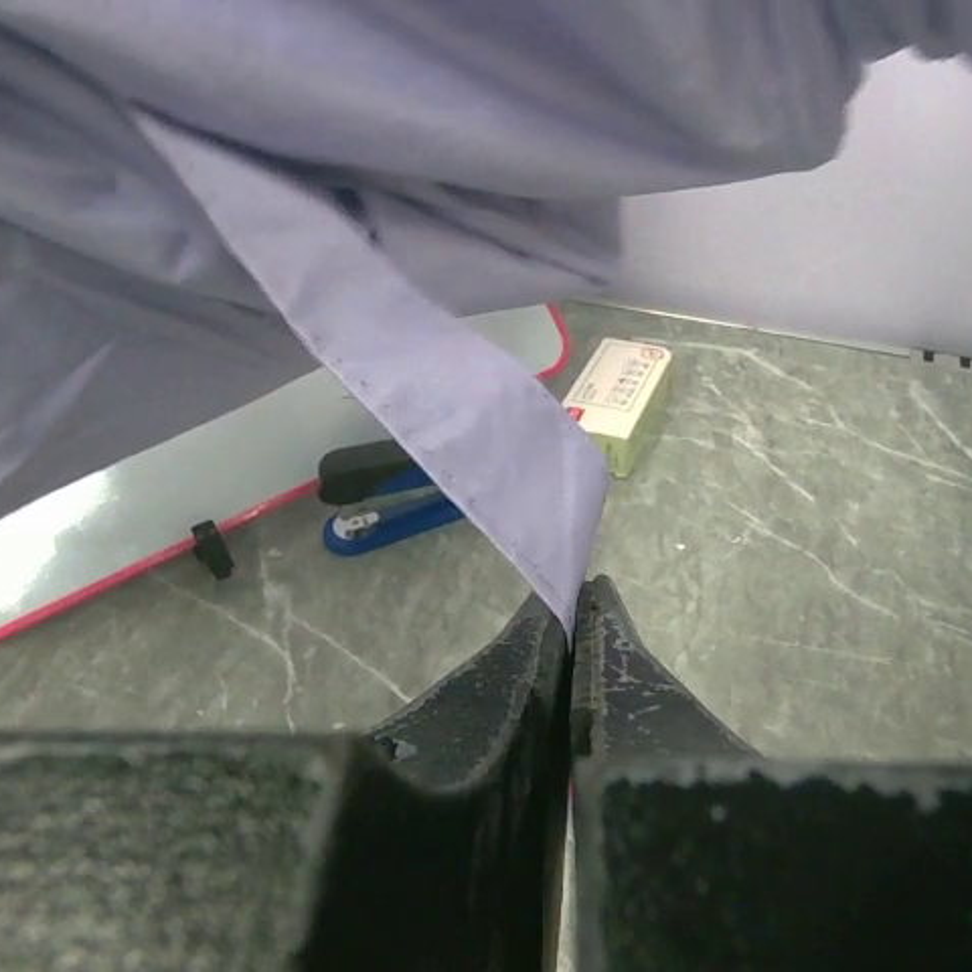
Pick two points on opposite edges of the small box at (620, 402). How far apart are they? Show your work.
Actual span: about 6.0 cm
Edge pixels: (575, 382), (651, 417)
Apparent span = sqrt((651 - 575)^2 + (417 - 382)^2) = 84 px
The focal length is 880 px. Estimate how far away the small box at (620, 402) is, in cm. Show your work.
Distance from the camera = focal length * actual span / apparent span = 880 * 6.0 / 84 = 62.9 cm
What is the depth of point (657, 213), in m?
0.741
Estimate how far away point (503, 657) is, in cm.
10.5
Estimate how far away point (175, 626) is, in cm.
49.7
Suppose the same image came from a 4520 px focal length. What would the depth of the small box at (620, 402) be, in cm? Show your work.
Distance from the camera = focal length * actual span / apparent span = 4520 * 6.0 / 84 = 322.9 cm
